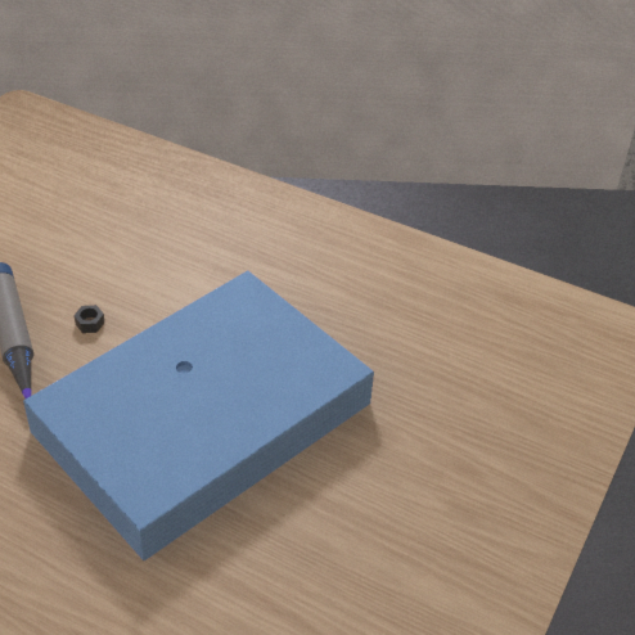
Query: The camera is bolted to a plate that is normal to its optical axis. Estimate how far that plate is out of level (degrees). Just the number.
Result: 45
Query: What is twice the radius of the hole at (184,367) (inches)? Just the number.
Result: 0.4
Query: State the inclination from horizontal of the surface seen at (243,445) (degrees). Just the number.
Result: 0
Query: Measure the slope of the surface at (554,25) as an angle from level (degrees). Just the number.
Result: 90
